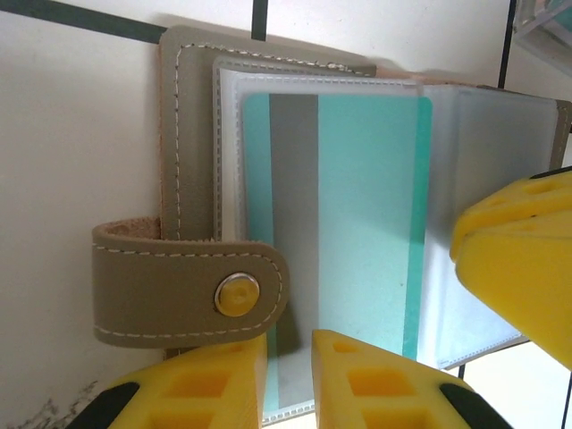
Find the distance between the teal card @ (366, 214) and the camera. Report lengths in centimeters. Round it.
10 cm
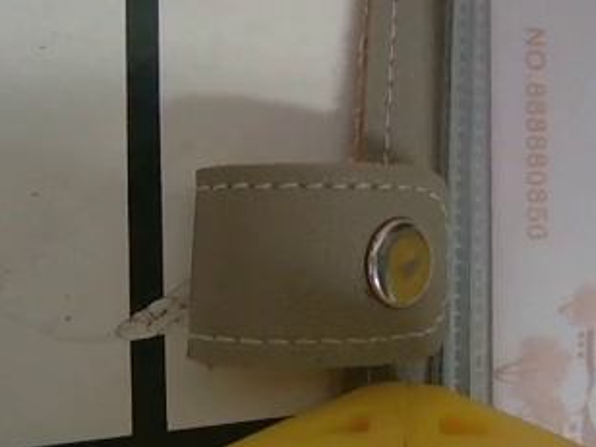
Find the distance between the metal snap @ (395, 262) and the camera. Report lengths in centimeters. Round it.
8 cm
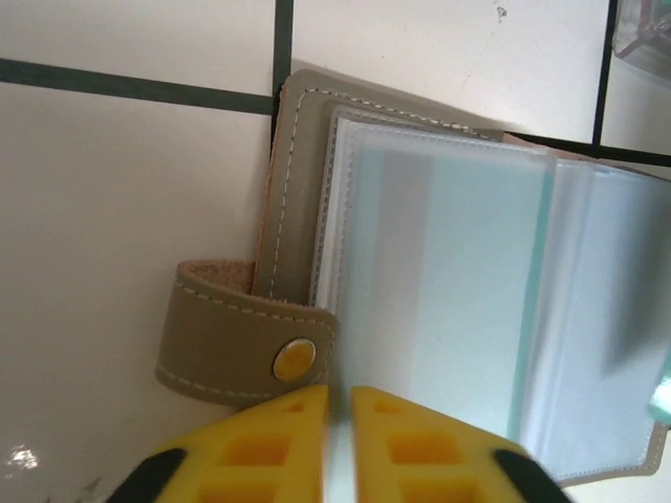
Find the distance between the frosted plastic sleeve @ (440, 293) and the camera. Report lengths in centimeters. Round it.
10 cm
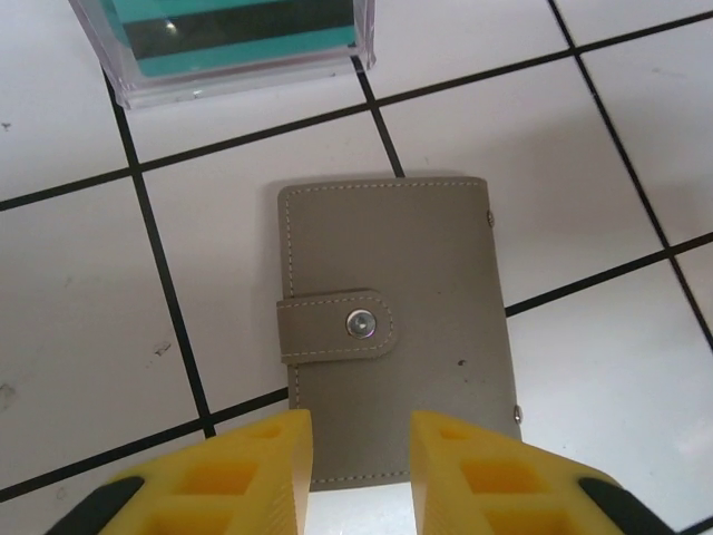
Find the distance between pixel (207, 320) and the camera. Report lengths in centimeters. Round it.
16 cm
